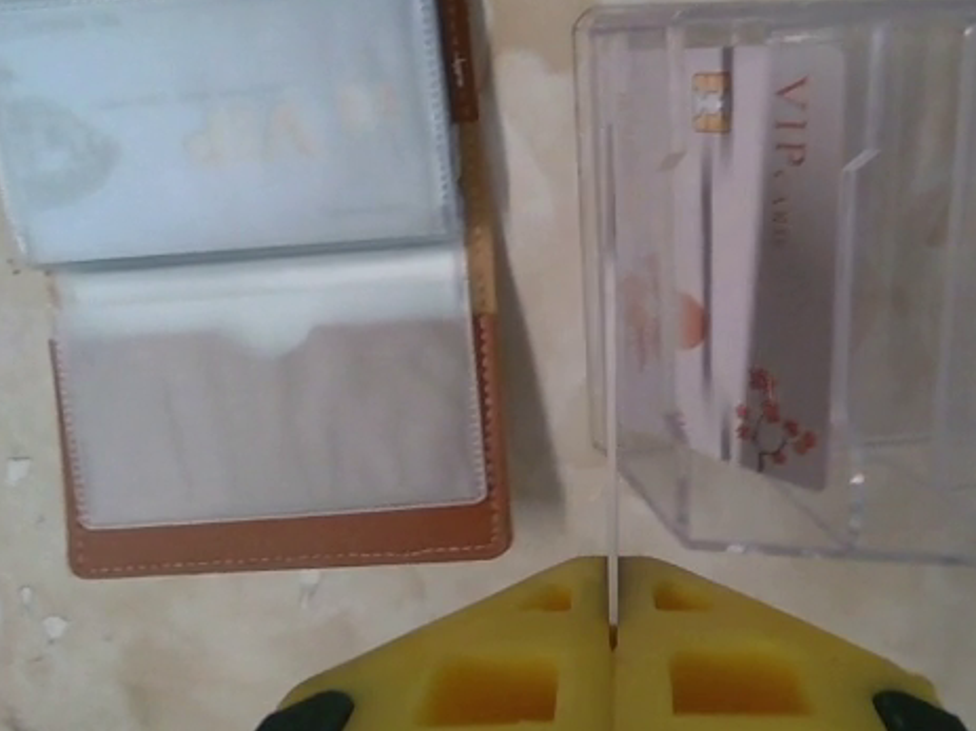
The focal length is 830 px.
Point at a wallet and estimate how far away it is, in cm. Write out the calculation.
Location: (224, 49)
Edge pixels: (12, 232), (485, 189)
Apparent span = √((485 - 12)² + (232 - 189)²) = 475 px
True span ≈ 10.1 cm
Distance from the camera = focal length × true span / apparent span = 830 × 10.1 / 475 = 17.6 cm
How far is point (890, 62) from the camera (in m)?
0.183
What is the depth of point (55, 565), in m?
0.218
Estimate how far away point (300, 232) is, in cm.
17.7
